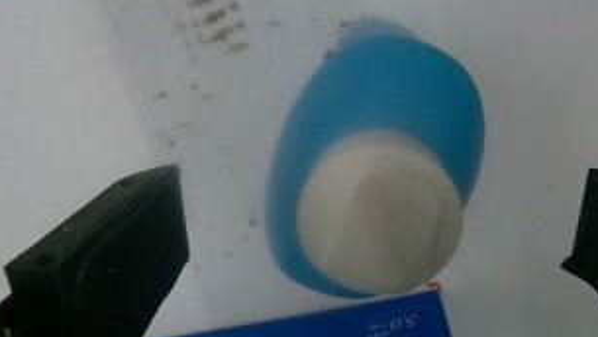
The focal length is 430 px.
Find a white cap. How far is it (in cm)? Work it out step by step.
Position in the image: (379, 206)
Opposite edges: (299, 212), (461, 212)
Size in pixels = 461 - 299 = 162 px
True size ≈ 3.2 cm
Depth = focal length * true size / size in pixels = 430 * 3.2 / 162 = 8.5 cm
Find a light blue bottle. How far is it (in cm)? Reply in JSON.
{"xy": [379, 151], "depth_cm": 8.1}
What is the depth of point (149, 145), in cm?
27.9
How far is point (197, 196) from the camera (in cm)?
28.9
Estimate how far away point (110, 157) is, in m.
0.284
